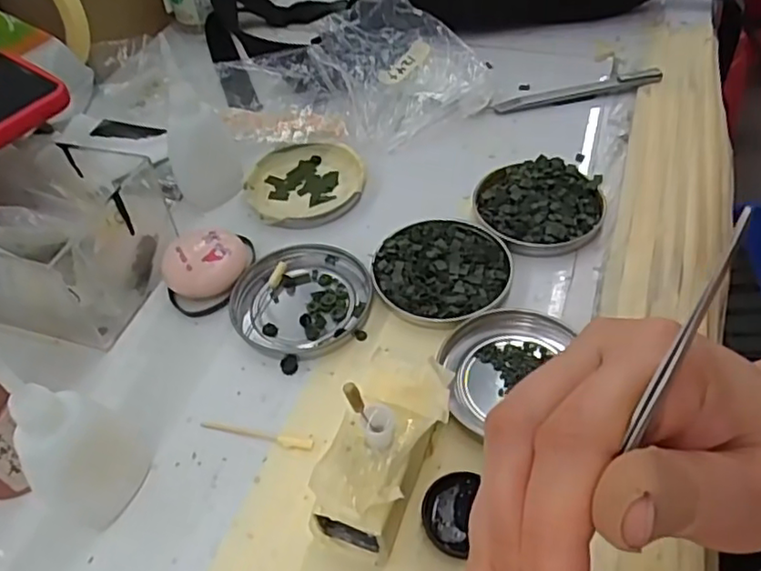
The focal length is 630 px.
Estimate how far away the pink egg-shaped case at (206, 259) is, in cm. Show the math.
Edges: (161, 262), (251, 261)
True span ~ 5.3 cm
Span in pixels = sqrt((251 - 161)**2 + (262 - 261)**2) = 90 px
Depth = focal length * true span / span in pixels = 630 * 5.3 / 90 = 37.1 cm
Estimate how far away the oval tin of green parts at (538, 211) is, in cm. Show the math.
Edges: (472, 204), (605, 204)
True span ~ 8.3 cm
Span in pixels = 605 - 472 = 133 px
Depth = focal length * true span / span in pixels = 630 * 8.3 / 133 = 39.3 cm
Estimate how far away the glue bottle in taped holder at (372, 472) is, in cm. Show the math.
Edges: (433, 357), (349, 552)
True span ~ 9.1 cm
Span in pixels = sqrt((433 - 349)**2 + (552 - 357)**2) = 212 px
Depth = focal length * true span / span in pixels = 630 * 9.1 / 212 = 27.0 cm
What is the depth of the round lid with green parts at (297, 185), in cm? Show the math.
Edges: (244, 184), (365, 183)
True span ~ 8.2 cm
Span in pixels = sqrt((365 - 244)**2 + (184 - 183)**2) = 121 px
Depth = focal length * true span / span in pixels = 630 * 8.2 / 121 = 42.7 cm
